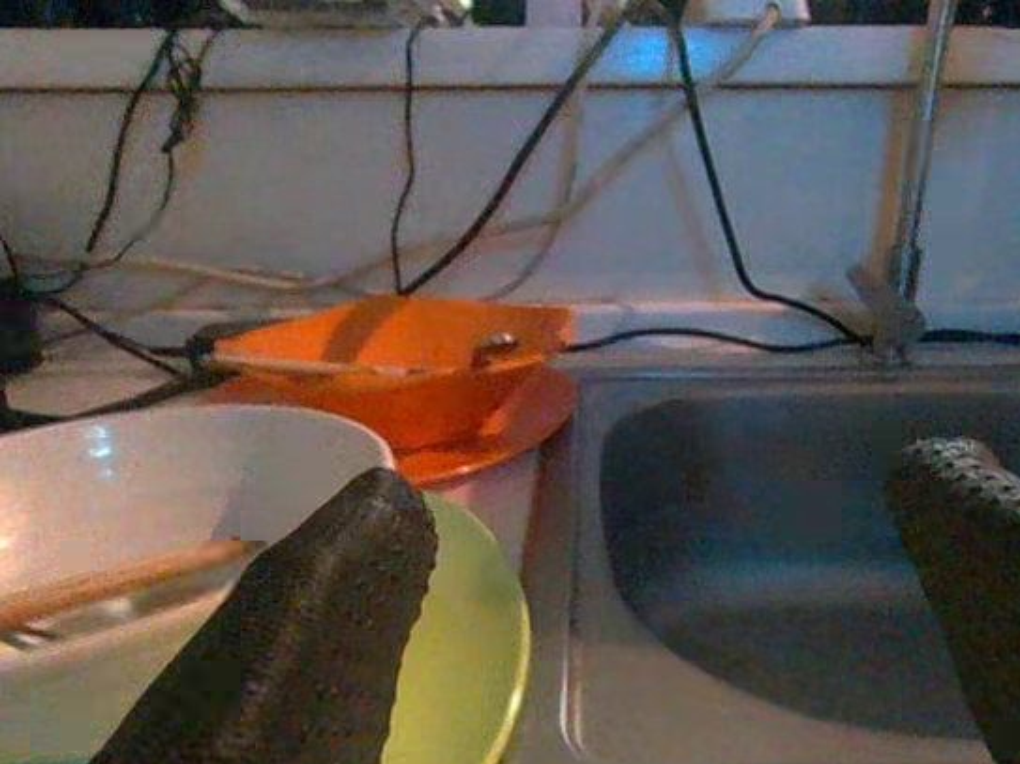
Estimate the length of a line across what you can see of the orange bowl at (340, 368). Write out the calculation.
Real span ≈ 13.6 cm
Opposite edges: (240, 362), (523, 381)
Span in the image = √((523 − 240)² + (381 − 362)²) = 284 px
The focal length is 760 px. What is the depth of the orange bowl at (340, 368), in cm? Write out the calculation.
Distance = focal length × real span ÷ span in the image = 760 × 13.6 ÷ 284 = 36.4 cm
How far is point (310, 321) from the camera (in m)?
0.46
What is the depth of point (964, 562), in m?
0.09
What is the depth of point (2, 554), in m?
0.23
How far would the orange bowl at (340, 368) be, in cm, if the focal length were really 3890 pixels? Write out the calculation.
Distance = focal length × real span ÷ span in the image = 3890 × 13.6 ÷ 284 = 186.3 cm
